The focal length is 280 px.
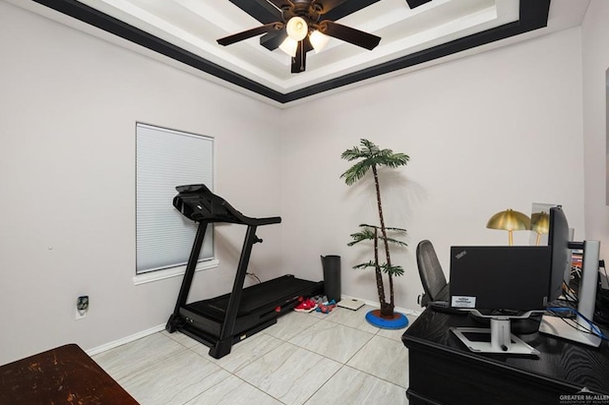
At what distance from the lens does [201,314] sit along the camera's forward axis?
9.22ft

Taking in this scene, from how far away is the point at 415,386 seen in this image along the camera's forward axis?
50.1 inches

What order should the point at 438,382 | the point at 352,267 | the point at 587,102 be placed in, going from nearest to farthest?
the point at 438,382
the point at 587,102
the point at 352,267

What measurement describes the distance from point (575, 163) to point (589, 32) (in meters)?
1.04

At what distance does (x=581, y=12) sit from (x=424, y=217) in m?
2.17

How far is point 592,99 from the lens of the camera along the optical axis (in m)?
2.15

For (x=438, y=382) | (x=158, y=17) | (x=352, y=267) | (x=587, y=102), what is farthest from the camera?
(x=352, y=267)

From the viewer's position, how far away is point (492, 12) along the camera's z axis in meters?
2.55

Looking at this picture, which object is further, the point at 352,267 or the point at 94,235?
the point at 352,267

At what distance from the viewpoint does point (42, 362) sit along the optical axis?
3.45 feet

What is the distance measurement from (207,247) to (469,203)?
3.09 meters

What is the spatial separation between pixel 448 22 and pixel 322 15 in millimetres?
1461

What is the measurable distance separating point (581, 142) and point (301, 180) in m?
3.13

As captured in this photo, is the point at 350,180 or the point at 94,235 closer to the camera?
the point at 94,235

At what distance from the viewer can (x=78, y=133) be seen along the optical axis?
7.94 ft

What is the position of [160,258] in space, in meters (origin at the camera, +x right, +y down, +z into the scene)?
(-1.58, 0.61, 3.04)

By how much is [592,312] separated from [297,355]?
2030 mm

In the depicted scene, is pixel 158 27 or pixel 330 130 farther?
pixel 330 130

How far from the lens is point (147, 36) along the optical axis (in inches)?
103

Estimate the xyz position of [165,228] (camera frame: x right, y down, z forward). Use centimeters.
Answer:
(-155, 29, 309)

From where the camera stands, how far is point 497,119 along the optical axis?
285 centimetres

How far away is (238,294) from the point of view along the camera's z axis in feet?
8.66

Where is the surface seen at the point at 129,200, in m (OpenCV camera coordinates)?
(-1.75, -0.03, 2.75)
